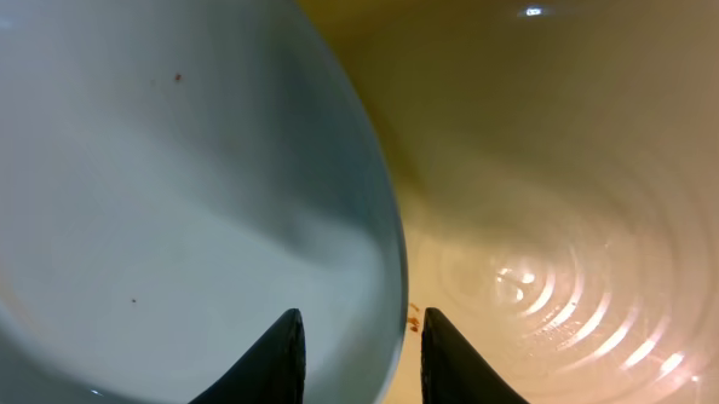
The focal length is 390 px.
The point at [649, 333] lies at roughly 5 inches from the camera.
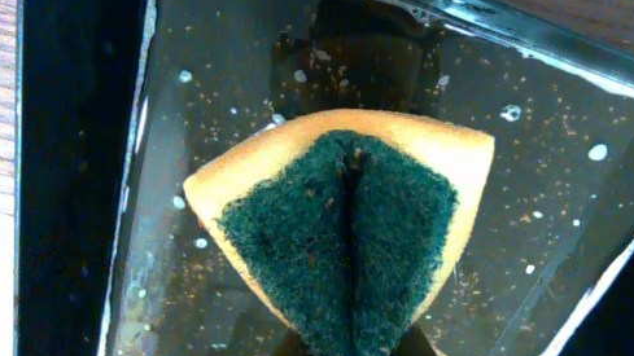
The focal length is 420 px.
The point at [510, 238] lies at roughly 6 inches from the camera.
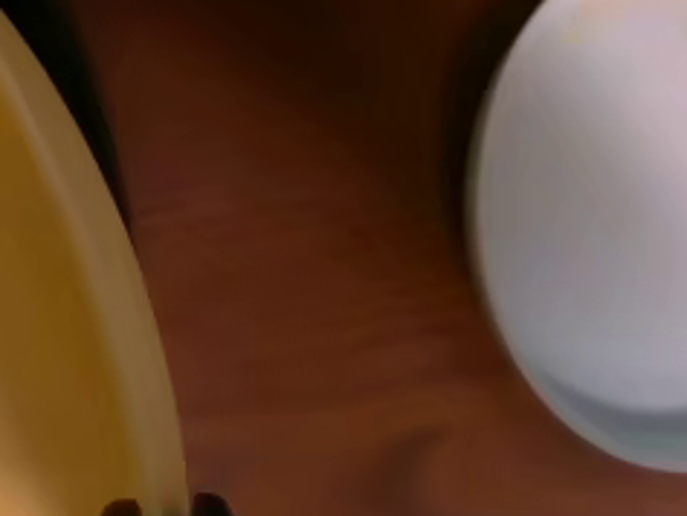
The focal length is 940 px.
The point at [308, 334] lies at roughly 12 inches from the camera.
